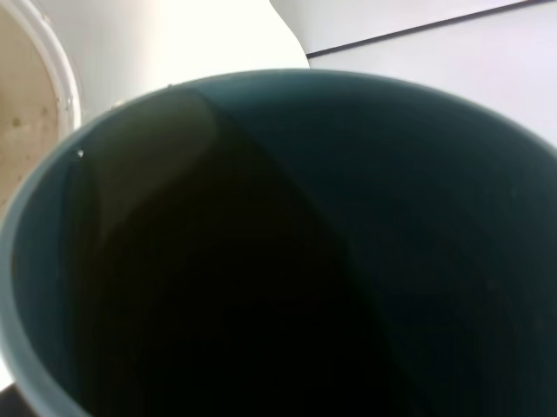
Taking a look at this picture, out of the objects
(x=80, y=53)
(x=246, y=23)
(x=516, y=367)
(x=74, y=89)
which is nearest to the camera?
(x=516, y=367)

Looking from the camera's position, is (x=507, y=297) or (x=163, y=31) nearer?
(x=507, y=297)

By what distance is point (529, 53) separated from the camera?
29.7 cm

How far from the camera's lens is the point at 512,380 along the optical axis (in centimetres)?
10.4

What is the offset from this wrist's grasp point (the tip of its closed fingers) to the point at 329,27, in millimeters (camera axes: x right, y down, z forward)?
(30, -153, 231)

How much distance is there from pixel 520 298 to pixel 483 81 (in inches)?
9.36

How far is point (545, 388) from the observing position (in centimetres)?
9.3

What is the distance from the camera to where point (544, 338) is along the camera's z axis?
9.5 cm

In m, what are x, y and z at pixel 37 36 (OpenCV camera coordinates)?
(-0.054, -0.040, 0.120)

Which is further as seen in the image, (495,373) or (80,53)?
(80,53)

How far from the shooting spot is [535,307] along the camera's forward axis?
0.339 feet

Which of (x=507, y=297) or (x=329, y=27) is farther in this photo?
(x=329, y=27)

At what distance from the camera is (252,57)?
30.4 cm

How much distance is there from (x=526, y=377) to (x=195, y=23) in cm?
23.2

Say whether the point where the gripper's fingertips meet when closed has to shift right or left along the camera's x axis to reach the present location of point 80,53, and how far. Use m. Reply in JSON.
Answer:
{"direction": "left", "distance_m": 0.087}

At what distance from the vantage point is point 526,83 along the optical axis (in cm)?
30.0

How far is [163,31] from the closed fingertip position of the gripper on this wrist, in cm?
19.1

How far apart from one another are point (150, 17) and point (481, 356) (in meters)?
0.211

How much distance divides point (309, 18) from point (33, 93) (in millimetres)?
259

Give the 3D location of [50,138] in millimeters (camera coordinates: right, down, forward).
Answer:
(-53, -17, 124)

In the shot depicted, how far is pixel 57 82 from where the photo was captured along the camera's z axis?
0.123m

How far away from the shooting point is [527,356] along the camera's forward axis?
0.098m

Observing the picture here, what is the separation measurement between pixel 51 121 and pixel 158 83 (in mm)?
135

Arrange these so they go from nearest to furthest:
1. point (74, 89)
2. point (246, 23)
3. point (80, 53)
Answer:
point (74, 89) < point (80, 53) < point (246, 23)

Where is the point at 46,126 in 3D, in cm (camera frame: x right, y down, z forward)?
(-5.4, -2.0, 12.4)
